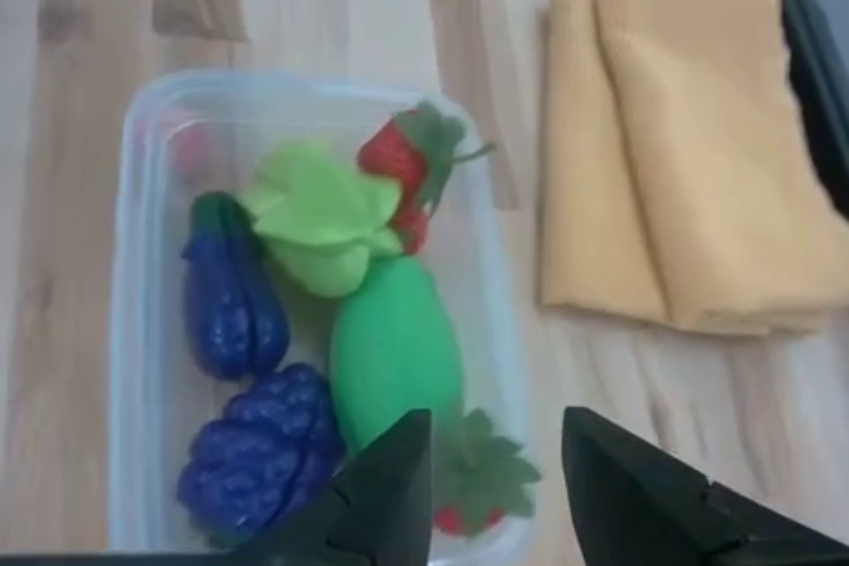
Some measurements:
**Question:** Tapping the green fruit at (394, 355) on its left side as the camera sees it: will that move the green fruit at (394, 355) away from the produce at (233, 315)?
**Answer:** yes

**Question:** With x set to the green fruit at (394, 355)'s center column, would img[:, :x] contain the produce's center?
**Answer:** yes

